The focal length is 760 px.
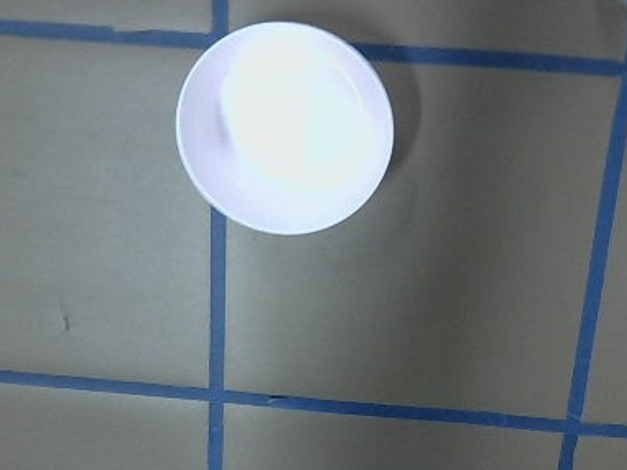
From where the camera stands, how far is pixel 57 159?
48.3 centimetres

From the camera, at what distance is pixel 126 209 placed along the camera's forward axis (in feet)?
1.60

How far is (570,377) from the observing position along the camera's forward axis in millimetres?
490

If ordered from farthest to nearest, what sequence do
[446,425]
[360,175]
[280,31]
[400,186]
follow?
[446,425], [400,186], [360,175], [280,31]

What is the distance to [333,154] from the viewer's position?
1.502 ft

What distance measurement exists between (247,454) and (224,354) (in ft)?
0.25

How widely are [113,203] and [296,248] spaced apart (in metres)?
0.12

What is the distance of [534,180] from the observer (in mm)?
453

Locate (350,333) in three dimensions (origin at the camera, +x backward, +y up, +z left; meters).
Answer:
(-0.498, -0.065, -0.024)

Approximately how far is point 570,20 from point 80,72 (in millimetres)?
291

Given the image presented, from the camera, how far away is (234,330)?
1.659ft

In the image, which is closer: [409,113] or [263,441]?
[409,113]

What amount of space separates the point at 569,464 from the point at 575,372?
0.07m

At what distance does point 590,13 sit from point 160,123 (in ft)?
0.86

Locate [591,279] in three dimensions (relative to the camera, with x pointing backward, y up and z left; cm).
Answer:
(-46.8, -2.8, -17.5)

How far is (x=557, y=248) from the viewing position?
46.5 cm

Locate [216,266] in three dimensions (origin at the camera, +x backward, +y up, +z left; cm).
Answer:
(-49.4, -2.1, 6.3)

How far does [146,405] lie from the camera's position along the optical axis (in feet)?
1.74

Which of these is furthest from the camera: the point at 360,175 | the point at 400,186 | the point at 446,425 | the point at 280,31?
the point at 446,425

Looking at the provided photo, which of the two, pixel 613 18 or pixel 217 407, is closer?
pixel 613 18

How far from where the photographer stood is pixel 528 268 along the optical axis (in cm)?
47.0

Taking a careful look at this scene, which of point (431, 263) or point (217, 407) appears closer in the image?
point (431, 263)

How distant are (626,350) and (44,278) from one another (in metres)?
0.38
